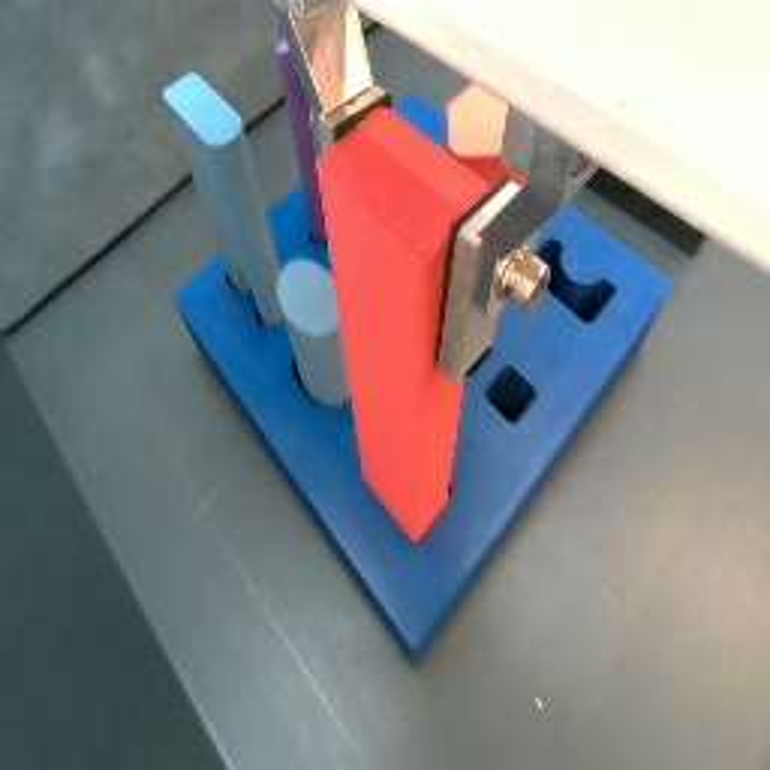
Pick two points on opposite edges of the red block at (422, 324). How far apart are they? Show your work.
Actual size ≈ 14.4 cm
Edges: (393, 114), (447, 501)
Apparent size = √((447 - 393)² + (501 - 114)²) = 391 px
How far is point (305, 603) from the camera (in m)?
0.277
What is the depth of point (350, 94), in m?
0.134
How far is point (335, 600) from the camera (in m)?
0.276
